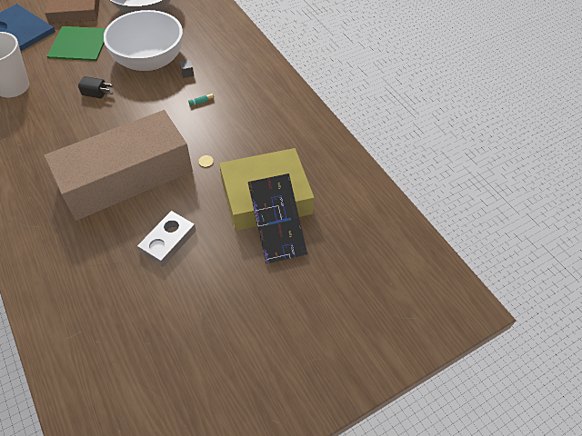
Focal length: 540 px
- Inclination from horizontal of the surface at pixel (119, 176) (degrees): 89 degrees
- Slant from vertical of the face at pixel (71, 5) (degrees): 90 degrees
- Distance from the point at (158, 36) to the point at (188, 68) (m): 0.123 m
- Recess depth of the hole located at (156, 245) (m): 0.005 m
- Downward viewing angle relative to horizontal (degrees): 55 degrees
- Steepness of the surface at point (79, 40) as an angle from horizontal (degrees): 0 degrees
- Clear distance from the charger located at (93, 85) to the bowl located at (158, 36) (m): 0.043 m
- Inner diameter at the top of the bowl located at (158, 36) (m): 0.131 m
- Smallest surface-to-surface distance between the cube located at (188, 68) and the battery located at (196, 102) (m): 0.065 m
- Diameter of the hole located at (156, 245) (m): 0.022 m
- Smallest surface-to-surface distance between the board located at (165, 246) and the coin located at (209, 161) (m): 0.106 m
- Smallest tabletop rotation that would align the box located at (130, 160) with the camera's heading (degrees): 58 degrees
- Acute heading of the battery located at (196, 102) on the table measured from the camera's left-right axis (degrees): 25 degrees
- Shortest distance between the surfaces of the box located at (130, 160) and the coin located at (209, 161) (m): 0.015 m
